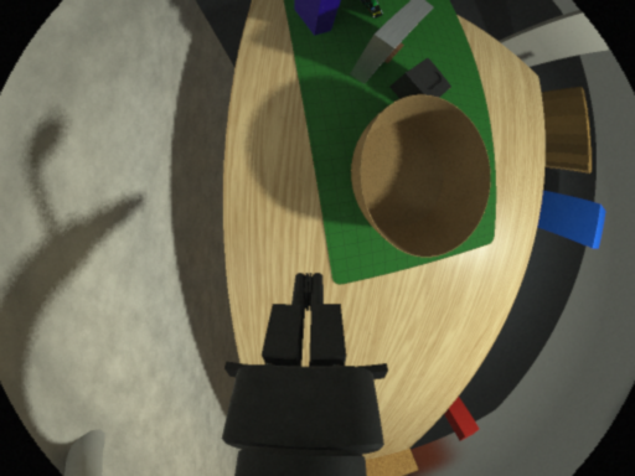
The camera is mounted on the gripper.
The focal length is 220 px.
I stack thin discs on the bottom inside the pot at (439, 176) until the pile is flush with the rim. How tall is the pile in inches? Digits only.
4.2
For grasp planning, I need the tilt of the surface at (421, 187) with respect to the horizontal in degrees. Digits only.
0
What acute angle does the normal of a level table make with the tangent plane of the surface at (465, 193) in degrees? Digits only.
9
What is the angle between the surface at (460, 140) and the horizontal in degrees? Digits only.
82
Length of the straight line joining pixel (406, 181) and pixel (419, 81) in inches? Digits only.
6.9
